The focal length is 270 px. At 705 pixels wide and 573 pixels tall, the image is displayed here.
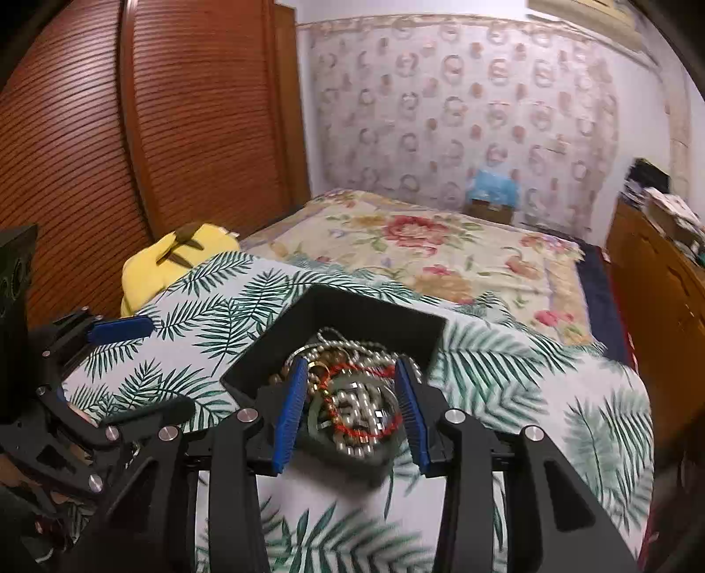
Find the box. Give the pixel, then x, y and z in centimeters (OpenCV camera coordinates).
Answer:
[352, 308], at (0.1, 1.0, 24.5)

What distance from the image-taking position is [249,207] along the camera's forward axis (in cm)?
109.7

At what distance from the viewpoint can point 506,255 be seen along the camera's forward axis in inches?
36.41

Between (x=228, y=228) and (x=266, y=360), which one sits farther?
(x=228, y=228)

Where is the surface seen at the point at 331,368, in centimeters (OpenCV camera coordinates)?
(-1.6, 5.8, 21.8)

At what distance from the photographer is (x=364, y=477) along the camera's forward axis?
0.495ft

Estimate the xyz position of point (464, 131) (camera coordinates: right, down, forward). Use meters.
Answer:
(0.779, -1.145, 1.499)

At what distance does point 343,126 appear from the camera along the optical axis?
183.9 cm

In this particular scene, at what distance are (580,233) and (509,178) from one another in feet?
2.229

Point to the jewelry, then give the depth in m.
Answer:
(357,396), 0.198 m

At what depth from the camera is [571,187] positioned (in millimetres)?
1283

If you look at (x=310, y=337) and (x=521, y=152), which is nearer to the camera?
(x=310, y=337)

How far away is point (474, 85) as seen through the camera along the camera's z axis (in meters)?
1.254

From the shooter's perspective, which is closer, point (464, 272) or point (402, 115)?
point (464, 272)

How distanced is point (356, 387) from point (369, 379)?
0.013m

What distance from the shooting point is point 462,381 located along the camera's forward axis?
221mm

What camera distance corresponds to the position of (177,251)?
2.011ft

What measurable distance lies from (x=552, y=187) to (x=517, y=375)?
6.184ft

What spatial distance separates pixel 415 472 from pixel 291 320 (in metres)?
0.162
